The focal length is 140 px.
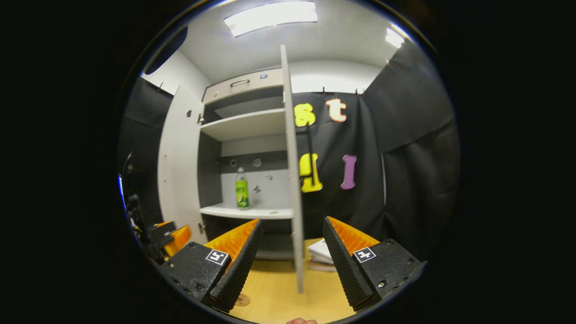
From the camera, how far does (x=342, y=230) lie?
0.112 meters

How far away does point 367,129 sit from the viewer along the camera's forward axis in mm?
900

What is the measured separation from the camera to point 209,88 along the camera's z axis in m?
0.509

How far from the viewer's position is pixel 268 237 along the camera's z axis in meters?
0.679

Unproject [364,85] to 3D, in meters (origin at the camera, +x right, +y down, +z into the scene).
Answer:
(0.827, -1.076, 0.945)

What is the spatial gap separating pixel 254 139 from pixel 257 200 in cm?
38.6

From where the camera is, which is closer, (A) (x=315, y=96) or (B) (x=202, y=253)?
(B) (x=202, y=253)

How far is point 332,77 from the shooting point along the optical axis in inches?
38.62

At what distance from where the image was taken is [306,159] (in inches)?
35.96

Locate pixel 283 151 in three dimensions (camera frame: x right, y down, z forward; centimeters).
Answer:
(-2.7, -12.9, 73.3)

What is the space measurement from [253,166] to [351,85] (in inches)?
51.00

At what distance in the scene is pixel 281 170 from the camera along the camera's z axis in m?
0.732

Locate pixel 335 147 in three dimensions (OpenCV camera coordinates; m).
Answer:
(0.333, -0.206, 0.919)

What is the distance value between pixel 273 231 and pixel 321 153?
663 millimetres

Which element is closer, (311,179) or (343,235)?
(343,235)

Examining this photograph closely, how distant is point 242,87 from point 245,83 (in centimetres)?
3.4

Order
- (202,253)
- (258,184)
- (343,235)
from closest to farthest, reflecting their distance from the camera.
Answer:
(202,253) → (343,235) → (258,184)

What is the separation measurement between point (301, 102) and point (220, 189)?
3.009 ft

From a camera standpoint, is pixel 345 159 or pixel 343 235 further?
pixel 345 159

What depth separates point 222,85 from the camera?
0.503 m

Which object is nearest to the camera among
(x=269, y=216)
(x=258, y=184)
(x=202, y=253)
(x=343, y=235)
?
(x=202, y=253)

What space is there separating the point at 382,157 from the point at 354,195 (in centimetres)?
41.3

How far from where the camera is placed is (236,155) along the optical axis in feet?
2.444
